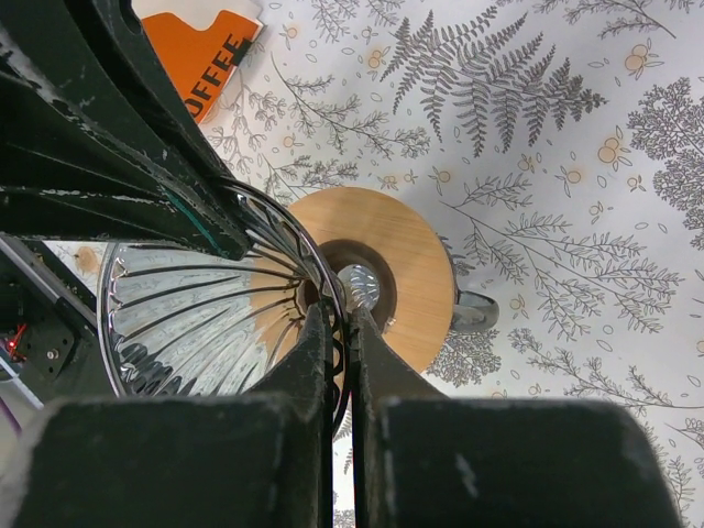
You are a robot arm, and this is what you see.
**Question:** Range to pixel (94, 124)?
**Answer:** ~0.099 metres

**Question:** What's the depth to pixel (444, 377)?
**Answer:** ~0.333 metres

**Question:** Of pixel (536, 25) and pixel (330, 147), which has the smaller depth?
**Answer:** Pixel (536, 25)

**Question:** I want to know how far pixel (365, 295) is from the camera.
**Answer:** ~0.239 metres

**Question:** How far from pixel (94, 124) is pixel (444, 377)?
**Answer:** ~0.295 metres

